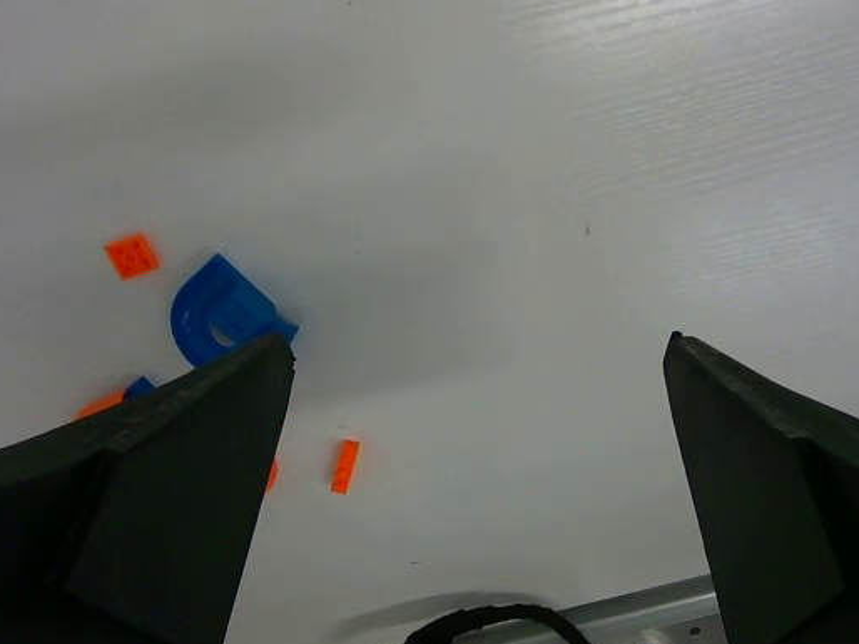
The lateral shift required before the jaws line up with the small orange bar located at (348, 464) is 7 centimeters to the left.
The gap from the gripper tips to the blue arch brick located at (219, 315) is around 17 centimeters.
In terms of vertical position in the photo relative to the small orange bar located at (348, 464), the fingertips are further up.
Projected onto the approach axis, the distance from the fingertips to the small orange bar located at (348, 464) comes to 5 centimeters.
